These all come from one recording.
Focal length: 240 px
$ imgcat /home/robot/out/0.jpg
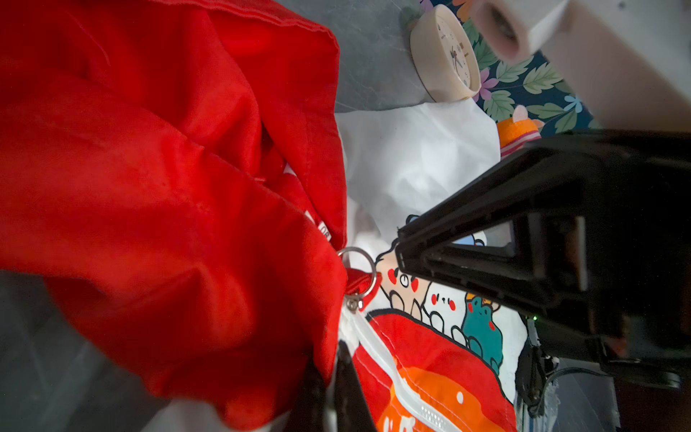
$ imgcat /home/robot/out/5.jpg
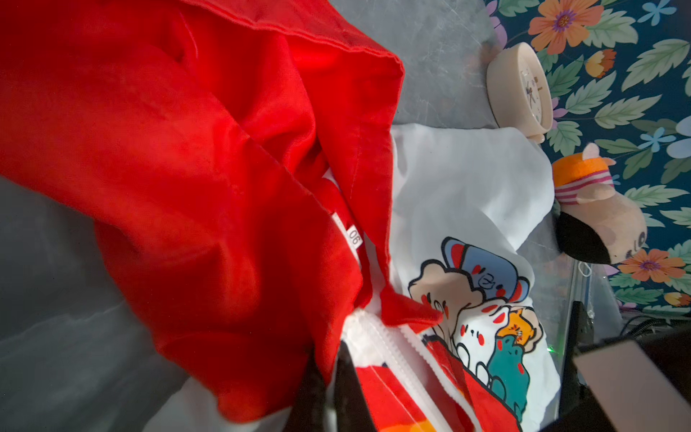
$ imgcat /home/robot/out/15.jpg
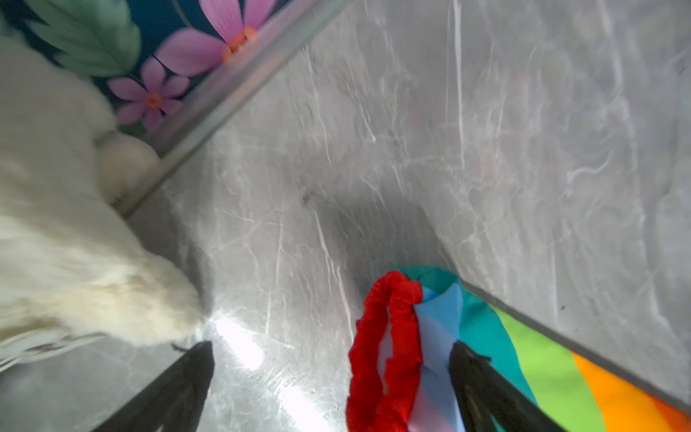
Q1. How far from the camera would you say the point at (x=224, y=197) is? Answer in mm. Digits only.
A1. 173

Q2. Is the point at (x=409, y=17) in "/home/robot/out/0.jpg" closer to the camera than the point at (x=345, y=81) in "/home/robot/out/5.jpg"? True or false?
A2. False

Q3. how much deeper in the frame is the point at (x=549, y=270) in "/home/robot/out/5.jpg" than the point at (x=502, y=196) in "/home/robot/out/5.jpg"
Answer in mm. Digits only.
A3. 130

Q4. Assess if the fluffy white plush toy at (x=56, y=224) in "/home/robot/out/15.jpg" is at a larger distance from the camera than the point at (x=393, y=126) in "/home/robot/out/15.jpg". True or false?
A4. False

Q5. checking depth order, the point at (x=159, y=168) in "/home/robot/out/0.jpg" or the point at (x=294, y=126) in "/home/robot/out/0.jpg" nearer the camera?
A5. point at (x=159, y=168) in "/home/robot/out/0.jpg"

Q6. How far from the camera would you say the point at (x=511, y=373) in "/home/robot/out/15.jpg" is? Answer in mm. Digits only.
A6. 166

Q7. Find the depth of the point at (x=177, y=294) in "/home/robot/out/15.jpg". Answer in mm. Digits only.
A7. 145

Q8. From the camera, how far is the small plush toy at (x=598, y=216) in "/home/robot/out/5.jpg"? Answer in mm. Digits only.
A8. 374

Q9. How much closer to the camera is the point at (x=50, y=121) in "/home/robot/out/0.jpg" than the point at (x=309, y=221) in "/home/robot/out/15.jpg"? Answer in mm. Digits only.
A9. 108

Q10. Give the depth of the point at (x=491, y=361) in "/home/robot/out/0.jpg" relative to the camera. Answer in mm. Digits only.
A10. 227

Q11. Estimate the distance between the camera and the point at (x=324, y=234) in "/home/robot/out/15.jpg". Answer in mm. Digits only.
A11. 174

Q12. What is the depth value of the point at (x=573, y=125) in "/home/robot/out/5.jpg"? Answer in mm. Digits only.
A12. 451

